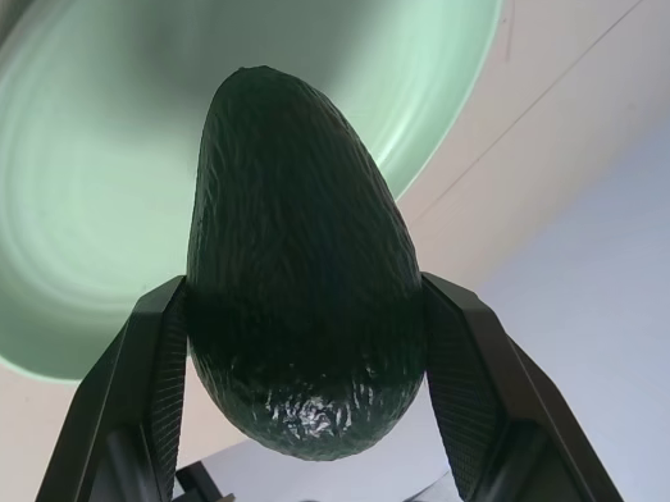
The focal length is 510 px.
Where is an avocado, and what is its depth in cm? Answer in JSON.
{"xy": [304, 302], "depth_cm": 9.8}
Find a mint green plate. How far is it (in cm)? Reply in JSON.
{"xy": [45, 267], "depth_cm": 16.5}
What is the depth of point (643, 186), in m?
0.567
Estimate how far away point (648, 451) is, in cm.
57.1
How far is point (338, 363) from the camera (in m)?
0.096
